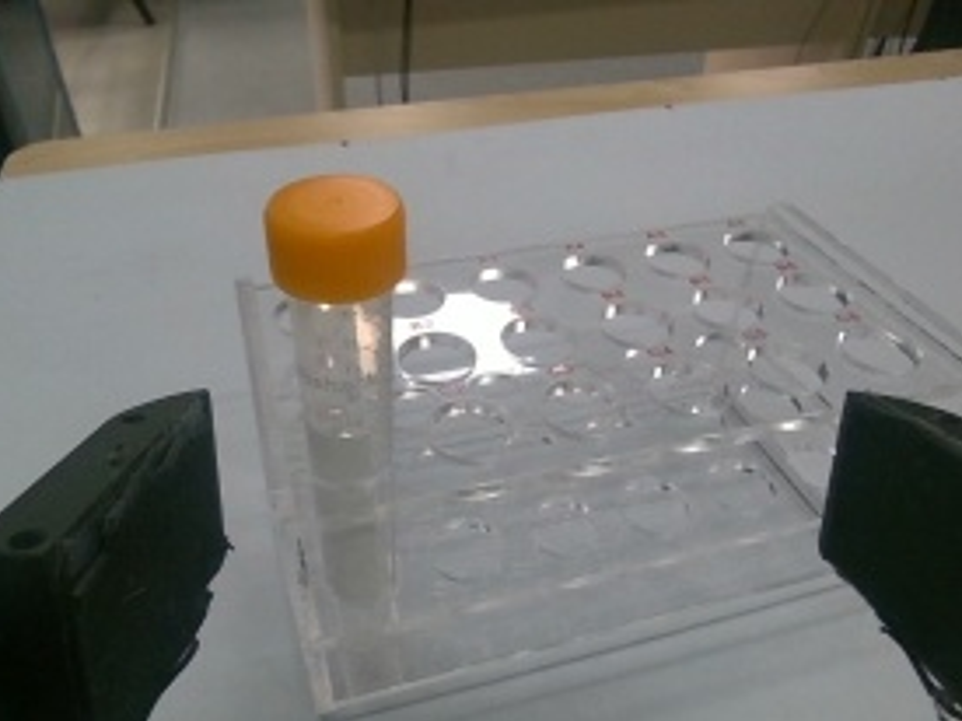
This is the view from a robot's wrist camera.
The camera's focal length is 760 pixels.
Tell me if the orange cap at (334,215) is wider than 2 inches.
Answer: no
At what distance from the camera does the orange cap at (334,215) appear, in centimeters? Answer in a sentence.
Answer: The orange cap at (334,215) sits 11 centimeters from the camera.
